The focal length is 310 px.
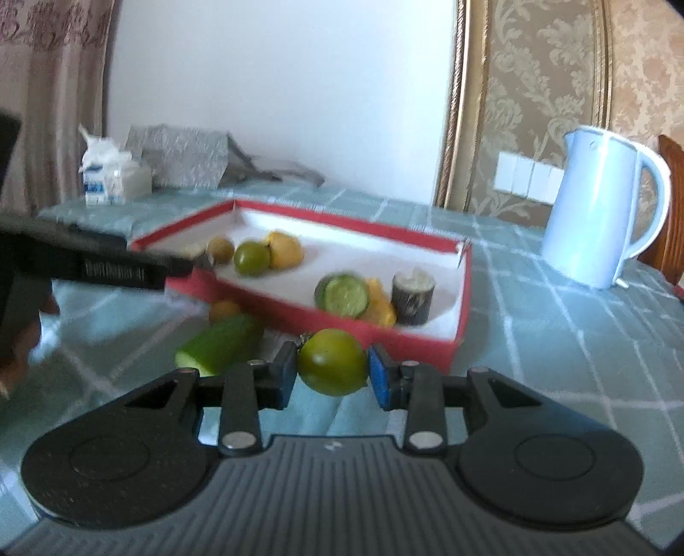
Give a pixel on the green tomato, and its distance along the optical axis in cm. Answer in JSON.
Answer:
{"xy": [332, 362], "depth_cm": 13.0}

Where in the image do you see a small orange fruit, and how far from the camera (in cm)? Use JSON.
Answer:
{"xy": [225, 308], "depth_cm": 22.6}

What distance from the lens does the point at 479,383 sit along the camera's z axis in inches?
3.02

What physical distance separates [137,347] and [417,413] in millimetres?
216

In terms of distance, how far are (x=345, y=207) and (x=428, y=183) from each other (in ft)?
1.086

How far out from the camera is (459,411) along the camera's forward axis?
16.6 centimetres

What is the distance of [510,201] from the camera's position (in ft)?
2.128

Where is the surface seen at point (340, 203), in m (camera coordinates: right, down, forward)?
(0.016, -0.124, 0.578)

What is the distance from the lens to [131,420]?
5.4cm

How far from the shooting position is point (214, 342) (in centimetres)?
18.0

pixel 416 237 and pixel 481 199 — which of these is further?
pixel 481 199

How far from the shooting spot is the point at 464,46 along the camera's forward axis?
0.527 meters

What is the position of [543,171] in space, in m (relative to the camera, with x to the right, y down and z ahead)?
(0.488, -0.229, 0.595)

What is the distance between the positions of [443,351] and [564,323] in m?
0.199

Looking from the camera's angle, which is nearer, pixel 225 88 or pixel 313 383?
pixel 313 383

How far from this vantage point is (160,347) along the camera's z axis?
0.681ft

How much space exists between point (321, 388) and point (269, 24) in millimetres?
954

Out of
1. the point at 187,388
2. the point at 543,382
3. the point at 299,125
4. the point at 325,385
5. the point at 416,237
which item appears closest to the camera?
the point at 187,388

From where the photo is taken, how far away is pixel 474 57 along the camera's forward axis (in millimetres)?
533
